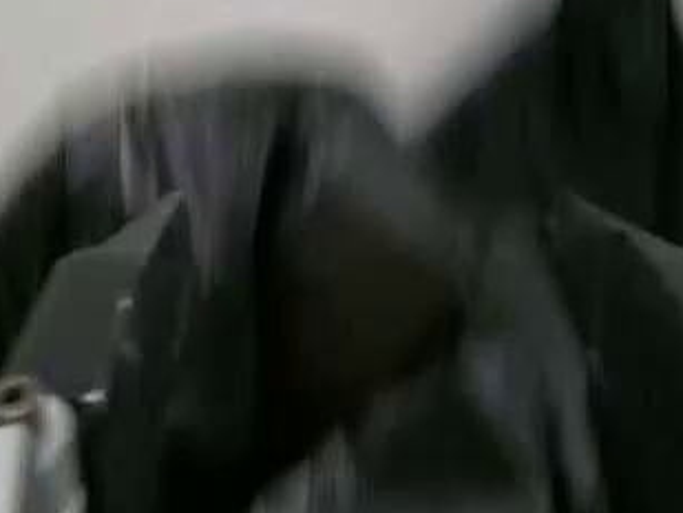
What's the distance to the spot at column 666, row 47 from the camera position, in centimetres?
Around 39 centimetres.
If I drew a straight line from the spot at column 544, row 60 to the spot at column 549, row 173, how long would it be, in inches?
Around 2 inches.
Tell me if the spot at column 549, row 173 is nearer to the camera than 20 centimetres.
No.
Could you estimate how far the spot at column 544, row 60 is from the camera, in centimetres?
Around 42 centimetres.
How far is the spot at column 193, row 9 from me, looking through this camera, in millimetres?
Around 501 millimetres.
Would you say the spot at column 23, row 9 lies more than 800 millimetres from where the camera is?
No.
